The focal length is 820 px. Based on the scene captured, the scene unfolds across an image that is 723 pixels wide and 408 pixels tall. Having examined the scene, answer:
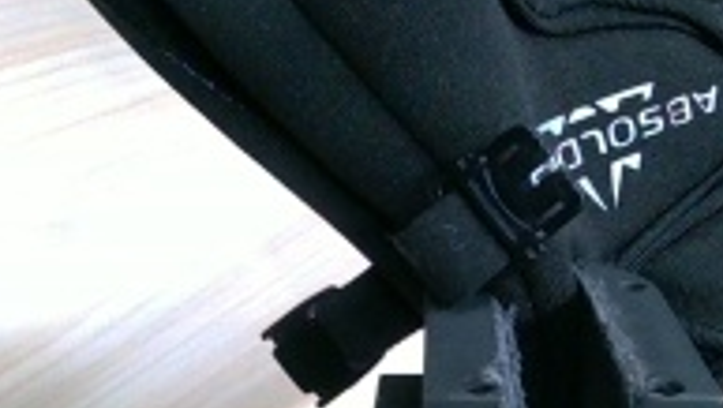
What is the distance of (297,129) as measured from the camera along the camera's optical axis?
0.324 feet

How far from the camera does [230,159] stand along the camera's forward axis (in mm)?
299

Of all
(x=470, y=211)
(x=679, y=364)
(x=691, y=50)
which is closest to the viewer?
(x=679, y=364)

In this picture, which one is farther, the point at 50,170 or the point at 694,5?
the point at 50,170

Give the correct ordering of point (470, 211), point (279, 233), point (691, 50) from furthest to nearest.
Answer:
point (279, 233) > point (691, 50) > point (470, 211)

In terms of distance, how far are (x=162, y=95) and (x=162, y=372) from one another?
106 millimetres

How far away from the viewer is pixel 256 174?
0.983 ft

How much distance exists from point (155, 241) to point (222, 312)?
32 millimetres

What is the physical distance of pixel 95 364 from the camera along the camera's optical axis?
0.787 feet

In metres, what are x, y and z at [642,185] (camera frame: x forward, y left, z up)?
(0.119, -0.042, 0.003)

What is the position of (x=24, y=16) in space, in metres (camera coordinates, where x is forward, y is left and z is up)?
(0.301, 0.113, 0.063)

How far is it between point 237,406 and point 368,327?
0.515ft

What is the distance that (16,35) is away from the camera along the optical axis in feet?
0.966

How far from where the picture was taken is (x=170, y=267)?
0.874ft

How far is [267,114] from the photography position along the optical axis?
101 millimetres

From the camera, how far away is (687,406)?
2.82 inches

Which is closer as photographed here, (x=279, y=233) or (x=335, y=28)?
(x=335, y=28)

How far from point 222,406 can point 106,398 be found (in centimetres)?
3.2

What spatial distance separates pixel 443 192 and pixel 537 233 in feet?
0.041

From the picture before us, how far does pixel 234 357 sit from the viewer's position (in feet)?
0.842

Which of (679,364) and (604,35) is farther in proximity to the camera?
(604,35)

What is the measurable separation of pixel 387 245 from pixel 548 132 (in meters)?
0.029

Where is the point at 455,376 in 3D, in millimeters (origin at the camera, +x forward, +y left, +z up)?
(80, -9, -17)
